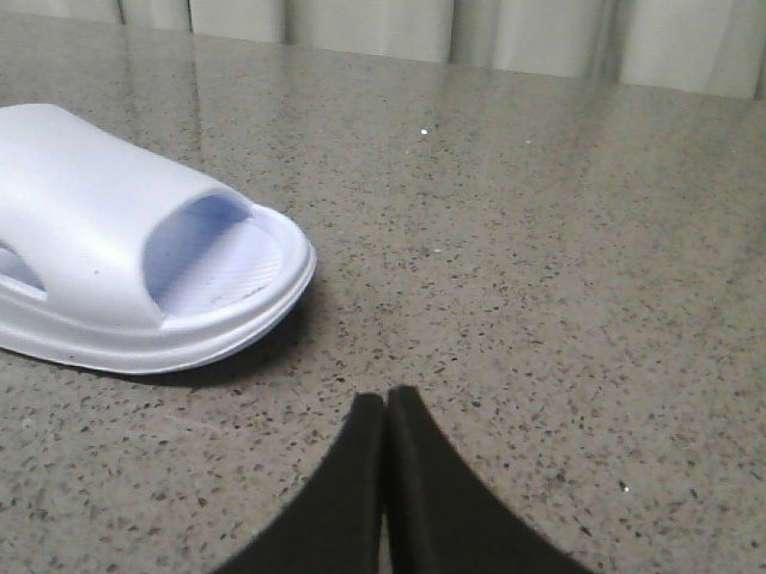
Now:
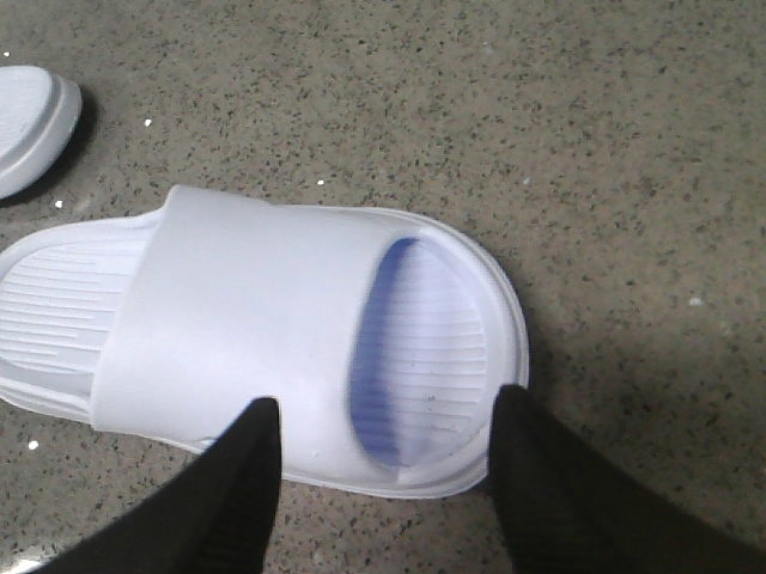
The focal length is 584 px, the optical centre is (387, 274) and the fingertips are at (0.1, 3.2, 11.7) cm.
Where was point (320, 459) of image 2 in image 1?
[97, 278]
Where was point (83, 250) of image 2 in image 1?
out of view
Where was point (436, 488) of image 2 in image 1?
[194, 348]
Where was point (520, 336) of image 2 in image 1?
[308, 264]
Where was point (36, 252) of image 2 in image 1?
out of view
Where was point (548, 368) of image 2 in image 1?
[323, 325]
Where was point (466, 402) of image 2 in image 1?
[248, 290]
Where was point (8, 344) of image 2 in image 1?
out of view
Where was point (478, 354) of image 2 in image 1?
[270, 272]
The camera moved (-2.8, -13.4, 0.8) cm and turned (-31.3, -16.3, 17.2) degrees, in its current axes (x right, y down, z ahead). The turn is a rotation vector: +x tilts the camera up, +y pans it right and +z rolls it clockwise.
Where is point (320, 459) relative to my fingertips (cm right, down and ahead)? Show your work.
Same point in image 1: (97, 278)
Lens distortion: small
Without the rotation = (97, 278) rotated by (31.3, 16.3, -17.2) degrees = (228, 15)
Shift in y = 15 - 459 = -444 px
Pixels from centre = 15 - 274 = -259 px
Depth = (focal length * move down - pixels from centre * move ahead) / shift = (584 * (-13.4) - (-259) * 0.8) / (-444) = (-7825.6 - (-207.2)) / (-444) = -7618.4 / (-444) = 17.2 cm
Right of the camera = (x - centre x) * depth / focal length = (320 - 387) * 17.2 / 584 = -2.0 cm
Down from the camera = (y - centre y) * depth / focal length = (459 - 274) * 17.2 / 584 = 5.4 cm
From the fingertips = (right, down, depth) - fingertips = (-2.0, 5.4, 17.2) - (0.1, 3.2, 11.7) = (-2.1, 2.2, 5.5) cm
Between the fingers? no
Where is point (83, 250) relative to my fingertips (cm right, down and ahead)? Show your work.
Same point in image 1: out of view, so can't triangulate
Depth by eye ~ 25.5 cm
Right of the camera ~ -13.1 cm
Down from the camera ~ -1.0 cm
From the fingertips = (right, down, depth) - fingertips = (-13.1, -1.0, 25.5) - (0.1, 3.2, 11.7) = (-13.2, -4.2, 13.8) cm
Between the fingers? no
